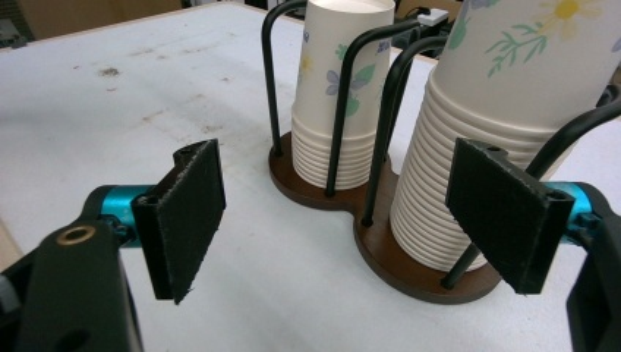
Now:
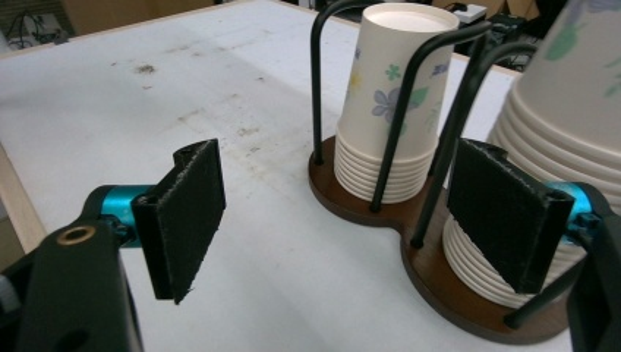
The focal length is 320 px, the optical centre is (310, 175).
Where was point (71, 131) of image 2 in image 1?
[31, 133]
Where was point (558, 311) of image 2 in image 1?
[487, 273]
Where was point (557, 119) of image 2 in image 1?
[459, 98]
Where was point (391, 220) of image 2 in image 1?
[345, 203]
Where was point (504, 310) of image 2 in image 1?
[440, 274]
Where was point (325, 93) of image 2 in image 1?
[288, 91]
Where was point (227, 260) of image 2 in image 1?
hidden
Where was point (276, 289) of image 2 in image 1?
[237, 270]
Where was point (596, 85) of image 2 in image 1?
[482, 68]
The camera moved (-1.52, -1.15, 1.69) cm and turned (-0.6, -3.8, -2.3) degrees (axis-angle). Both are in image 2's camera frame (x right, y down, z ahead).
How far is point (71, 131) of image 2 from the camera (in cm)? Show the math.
In image 1: (31, 133)
Lens distortion: small
Corrected for the turn = (31, 133) rotated by (0.6, 3.8, 2.3) degrees = (68, 122)
Shift in y = 122 − 131 = -9 px, too small to triangulate
Estimated depth ≈ 31.7 cm
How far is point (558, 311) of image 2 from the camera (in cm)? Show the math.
In image 1: (487, 273)
Lens distortion: small
Corrected for the turn = (487, 273) rotated by (0.6, 3.8, 2.3) degrees = (511, 281)
Shift in x = 511 − 558 = -47 px
Pixels from centre = 511 − 310 = 201 px
Depth = (focal length × move right − pixels from centre × move ahead) / shift = (320 × (-1.52) − 201 × 1.69) / (-47) = (-486.4 − 339.69) / (-47) = -826.09 / (-47) = 17.6 cm
